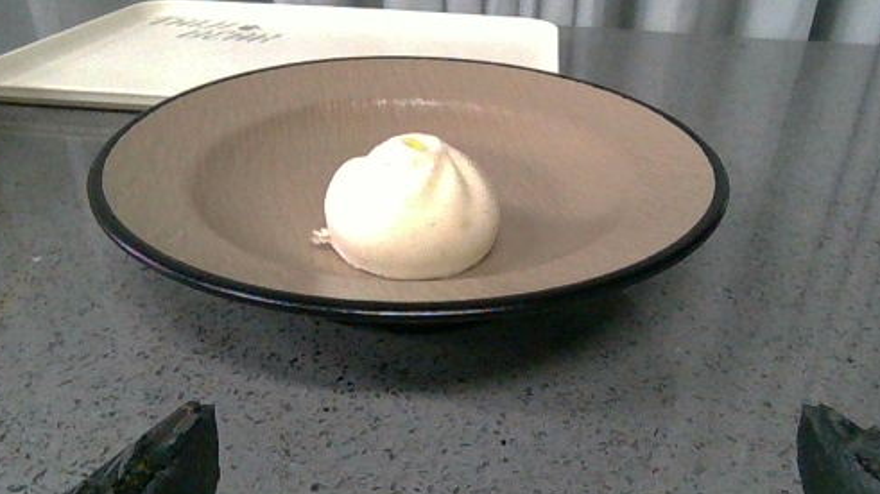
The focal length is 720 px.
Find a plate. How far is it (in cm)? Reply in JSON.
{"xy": [208, 188], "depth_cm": 25.7}
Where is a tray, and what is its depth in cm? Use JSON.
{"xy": [149, 51], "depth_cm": 57.6}
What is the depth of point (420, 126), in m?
0.330
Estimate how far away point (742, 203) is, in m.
0.339
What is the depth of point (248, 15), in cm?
67.1
